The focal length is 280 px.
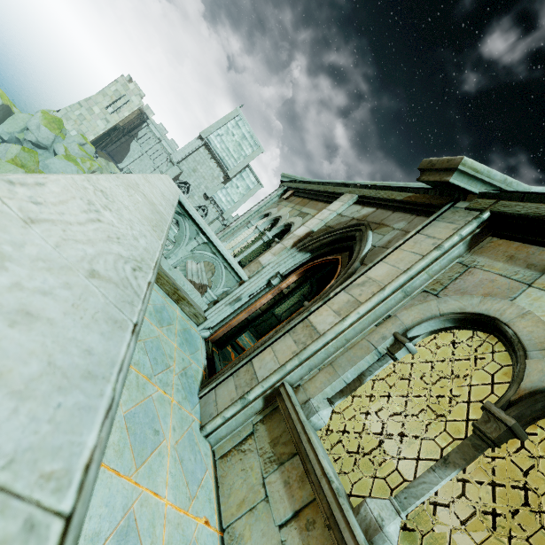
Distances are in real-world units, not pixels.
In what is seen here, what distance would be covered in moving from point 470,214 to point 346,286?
1644 millimetres

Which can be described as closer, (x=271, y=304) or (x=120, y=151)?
(x=271, y=304)

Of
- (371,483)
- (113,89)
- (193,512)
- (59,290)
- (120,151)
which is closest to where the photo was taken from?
(59,290)

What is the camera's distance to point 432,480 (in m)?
1.88

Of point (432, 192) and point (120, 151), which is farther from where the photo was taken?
point (120, 151)

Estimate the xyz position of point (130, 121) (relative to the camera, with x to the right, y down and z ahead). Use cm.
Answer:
(-2737, -2906, 5432)

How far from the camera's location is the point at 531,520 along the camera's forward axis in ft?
31.6

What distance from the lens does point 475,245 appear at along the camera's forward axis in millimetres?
3101

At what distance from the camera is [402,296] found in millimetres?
3115

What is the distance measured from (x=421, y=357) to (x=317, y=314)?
1.20 metres

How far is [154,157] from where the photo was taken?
6145 centimetres

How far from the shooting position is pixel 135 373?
2.70 m

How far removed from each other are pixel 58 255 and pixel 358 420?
17.4 m

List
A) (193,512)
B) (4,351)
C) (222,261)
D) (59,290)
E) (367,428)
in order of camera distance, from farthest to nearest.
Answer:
(367,428)
(222,261)
(193,512)
(59,290)
(4,351)

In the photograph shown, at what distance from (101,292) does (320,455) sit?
2.29 m

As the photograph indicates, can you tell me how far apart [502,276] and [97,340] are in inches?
129

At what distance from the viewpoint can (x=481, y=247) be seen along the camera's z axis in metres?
3.05

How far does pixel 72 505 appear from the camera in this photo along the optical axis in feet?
0.79

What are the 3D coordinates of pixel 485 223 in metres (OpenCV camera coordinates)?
(2.35, -0.54, 3.15)

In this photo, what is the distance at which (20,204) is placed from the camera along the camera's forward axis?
1.53 feet

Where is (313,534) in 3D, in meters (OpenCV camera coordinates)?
(0.28, 1.79, 1.95)

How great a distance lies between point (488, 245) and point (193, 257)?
4283mm

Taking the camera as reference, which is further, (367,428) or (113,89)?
(113,89)
